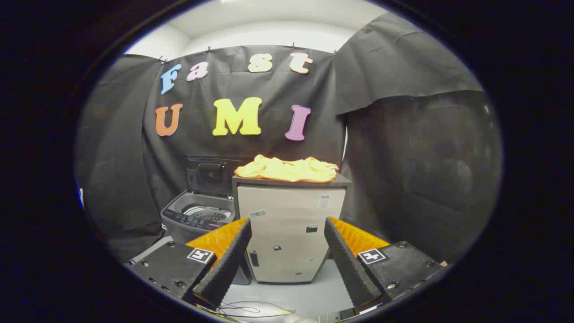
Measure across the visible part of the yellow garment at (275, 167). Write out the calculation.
True span ≈ 34.2 cm
Edge pixels: (239, 166), (336, 171)
Span in the image = √((336 - 239)² + (171 - 166)²) = 97 px
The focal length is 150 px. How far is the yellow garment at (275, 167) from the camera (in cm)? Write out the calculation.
Distance = focal length · true span / span in the image = 150 · 34.2 / 97 = 52.9 cm
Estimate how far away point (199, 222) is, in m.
0.467
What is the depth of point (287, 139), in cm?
102.4
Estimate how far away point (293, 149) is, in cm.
104.6
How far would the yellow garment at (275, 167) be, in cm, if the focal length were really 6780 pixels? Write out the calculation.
Distance = focal length · true span / span in the image = 6780 · 34.2 / 97 = 2390.5 cm
